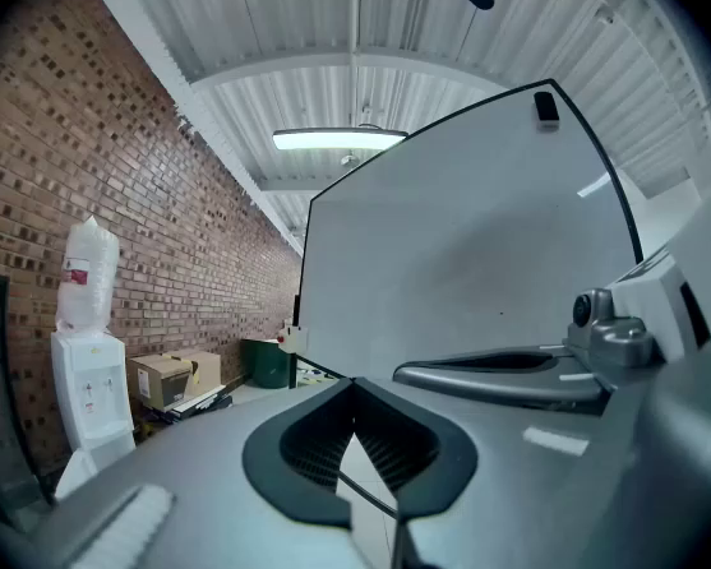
Comparing the spot at (351, 158) with the spot at (466, 320), the object at greater depth is the spot at (351, 158).
Measured point to point, the spot at (466, 320) and the spot at (207, 347) are 2.1 metres apart.
Relative to the camera, the spot at (335, 373) sits at a depth of 0.7 metres.
As far as I can tell, the spot at (271, 272) is 3.1 metres from the camera.
Between the spot at (232, 253) and the spot at (225, 181), the more distant from the lens is the spot at (232, 253).
As far as I can tell, the spot at (207, 347) is 1.5 metres from the camera.
The direct distance between the spot at (351, 158) and the spot at (335, 373) works out to 1.9 metres.
